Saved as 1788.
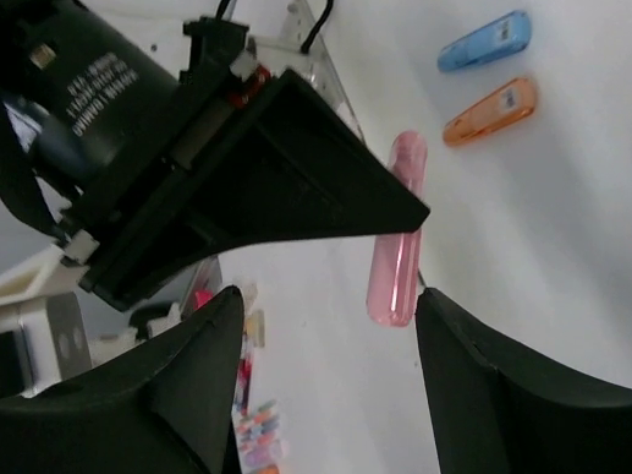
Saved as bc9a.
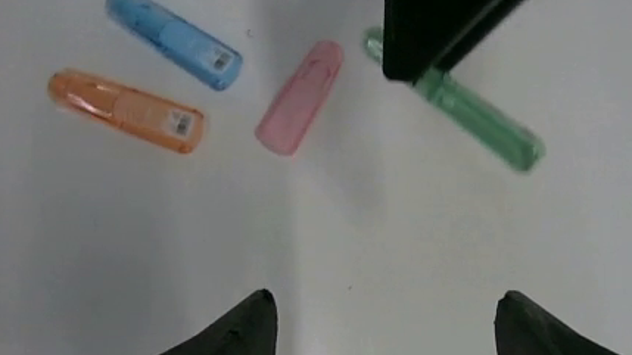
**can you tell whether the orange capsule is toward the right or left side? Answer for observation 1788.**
right

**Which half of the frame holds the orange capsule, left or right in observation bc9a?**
left

